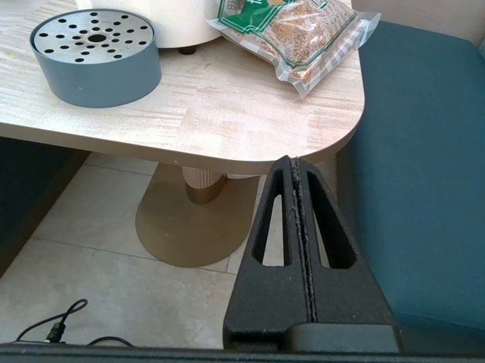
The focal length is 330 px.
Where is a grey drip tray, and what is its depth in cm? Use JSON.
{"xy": [95, 56], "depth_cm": 30.6}
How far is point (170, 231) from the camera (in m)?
1.048
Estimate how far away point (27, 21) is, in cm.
45.9
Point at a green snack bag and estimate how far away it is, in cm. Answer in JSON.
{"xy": [291, 30], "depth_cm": 36.3}
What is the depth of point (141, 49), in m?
0.319
